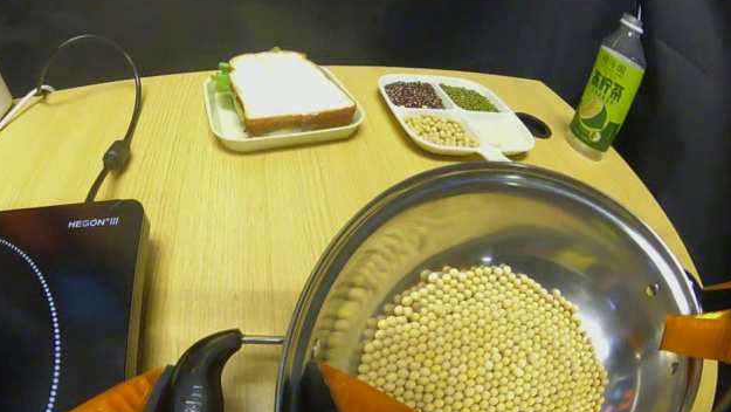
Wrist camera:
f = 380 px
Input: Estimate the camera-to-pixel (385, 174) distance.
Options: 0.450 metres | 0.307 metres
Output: 0.307 metres
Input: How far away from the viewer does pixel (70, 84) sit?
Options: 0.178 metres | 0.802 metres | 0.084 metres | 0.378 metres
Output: 0.378 metres
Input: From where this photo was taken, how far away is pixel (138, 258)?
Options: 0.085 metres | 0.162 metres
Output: 0.162 metres
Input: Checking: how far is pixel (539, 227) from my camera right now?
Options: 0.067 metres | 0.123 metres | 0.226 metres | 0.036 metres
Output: 0.226 metres
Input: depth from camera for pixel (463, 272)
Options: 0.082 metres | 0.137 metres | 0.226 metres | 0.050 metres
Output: 0.226 metres
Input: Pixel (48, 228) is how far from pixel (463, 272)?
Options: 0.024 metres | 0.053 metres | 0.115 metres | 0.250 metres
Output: 0.250 metres
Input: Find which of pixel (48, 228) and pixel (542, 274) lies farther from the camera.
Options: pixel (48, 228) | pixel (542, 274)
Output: pixel (542, 274)
